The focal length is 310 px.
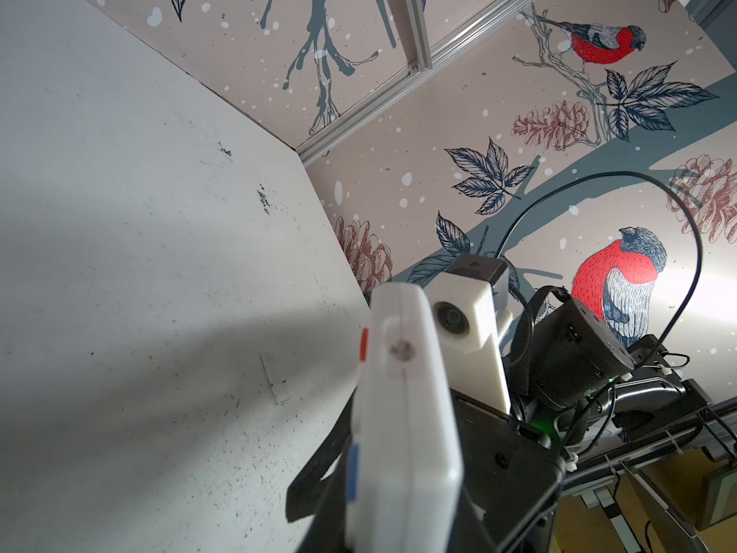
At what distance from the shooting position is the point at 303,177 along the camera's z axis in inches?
32.42

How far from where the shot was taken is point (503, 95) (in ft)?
2.457

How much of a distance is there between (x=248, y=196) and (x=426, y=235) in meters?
0.453

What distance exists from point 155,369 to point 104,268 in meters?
0.088

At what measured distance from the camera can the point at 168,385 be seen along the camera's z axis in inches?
10.79

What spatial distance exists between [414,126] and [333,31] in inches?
11.27

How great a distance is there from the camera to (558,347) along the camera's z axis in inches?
8.16

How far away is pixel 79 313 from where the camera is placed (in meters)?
0.243

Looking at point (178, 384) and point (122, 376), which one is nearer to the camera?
point (122, 376)

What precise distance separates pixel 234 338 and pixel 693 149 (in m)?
0.937

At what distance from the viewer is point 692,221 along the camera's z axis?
1.994 ft

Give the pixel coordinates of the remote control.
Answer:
[407,407]

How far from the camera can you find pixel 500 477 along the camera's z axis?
0.146 metres

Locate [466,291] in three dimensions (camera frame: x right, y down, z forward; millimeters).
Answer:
(48, 7, 147)

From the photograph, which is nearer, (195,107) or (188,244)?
(188,244)

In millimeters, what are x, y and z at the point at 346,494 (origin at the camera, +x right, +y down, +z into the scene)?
(-5, 44, 69)

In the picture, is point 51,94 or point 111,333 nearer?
point 111,333

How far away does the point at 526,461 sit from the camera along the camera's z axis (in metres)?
0.144
